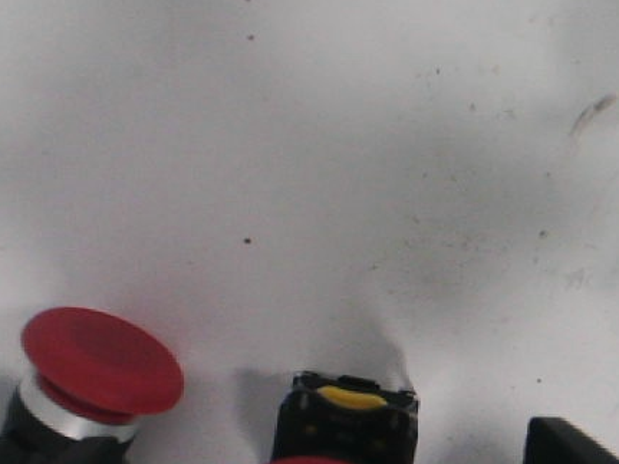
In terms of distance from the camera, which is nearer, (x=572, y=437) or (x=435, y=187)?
(x=572, y=437)

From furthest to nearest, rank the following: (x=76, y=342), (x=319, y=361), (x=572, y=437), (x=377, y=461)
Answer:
1. (x=319, y=361)
2. (x=76, y=342)
3. (x=377, y=461)
4. (x=572, y=437)

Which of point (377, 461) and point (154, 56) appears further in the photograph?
point (154, 56)

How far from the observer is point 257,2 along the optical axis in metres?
0.18

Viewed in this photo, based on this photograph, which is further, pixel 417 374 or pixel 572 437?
pixel 417 374

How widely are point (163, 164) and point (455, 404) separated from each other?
0.319 ft

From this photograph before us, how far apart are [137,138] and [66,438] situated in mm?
76

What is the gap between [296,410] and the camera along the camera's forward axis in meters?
0.14

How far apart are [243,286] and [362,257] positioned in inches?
1.26

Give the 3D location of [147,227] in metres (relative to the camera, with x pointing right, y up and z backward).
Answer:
(-0.042, 0.001, -0.186)

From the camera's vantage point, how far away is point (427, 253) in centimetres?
17.5

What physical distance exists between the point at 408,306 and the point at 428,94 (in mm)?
53

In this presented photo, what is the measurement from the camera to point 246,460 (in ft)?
0.60

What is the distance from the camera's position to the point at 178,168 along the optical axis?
18.4cm

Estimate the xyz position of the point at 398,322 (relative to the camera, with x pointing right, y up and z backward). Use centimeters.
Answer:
(2.3, -2.3, -17.8)

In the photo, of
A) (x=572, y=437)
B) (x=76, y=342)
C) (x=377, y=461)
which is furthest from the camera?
(x=76, y=342)

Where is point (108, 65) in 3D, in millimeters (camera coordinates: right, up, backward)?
(-52, 43, -186)

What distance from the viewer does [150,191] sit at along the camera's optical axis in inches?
7.31

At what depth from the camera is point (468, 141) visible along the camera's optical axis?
0.17 metres

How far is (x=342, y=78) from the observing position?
176 millimetres

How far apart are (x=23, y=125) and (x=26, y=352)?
6.6cm

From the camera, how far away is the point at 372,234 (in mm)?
177

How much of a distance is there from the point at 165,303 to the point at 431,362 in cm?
7.0
